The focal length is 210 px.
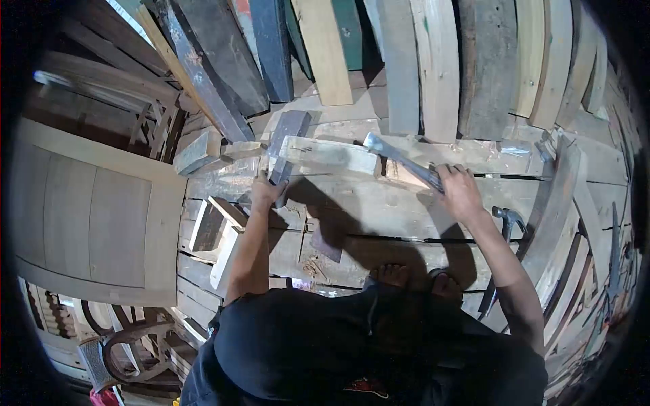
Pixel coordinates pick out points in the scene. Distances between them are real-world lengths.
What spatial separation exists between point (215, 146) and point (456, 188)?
81.6 cm

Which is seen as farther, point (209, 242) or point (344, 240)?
point (209, 242)

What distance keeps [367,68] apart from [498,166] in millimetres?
546

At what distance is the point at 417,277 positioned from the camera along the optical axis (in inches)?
19.48

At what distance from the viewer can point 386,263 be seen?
54.1 centimetres

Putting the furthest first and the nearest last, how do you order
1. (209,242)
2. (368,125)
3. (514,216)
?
(209,242) → (368,125) → (514,216)

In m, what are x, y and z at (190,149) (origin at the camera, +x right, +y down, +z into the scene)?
(-0.616, -0.231, 0.749)

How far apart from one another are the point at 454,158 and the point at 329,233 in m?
0.441

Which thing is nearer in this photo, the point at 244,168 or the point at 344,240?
the point at 344,240

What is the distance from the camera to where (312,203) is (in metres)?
0.659

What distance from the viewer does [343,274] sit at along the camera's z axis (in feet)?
1.935

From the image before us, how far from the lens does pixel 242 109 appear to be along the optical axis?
696 millimetres

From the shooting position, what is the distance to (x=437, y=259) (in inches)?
19.78

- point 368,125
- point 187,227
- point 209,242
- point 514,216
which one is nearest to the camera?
point 514,216

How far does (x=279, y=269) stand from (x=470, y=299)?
2.006 feet

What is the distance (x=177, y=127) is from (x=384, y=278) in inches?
54.87

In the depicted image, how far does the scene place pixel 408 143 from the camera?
576mm

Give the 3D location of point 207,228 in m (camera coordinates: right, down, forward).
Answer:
(-0.466, 0.104, 0.690)

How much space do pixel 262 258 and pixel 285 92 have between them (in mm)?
594

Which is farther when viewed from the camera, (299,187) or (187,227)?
(187,227)

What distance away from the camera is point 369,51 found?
0.569m

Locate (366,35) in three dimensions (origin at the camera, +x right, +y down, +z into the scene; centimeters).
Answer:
(11.9, -53.7, 50.7)

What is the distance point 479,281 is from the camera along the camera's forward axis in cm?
44.5
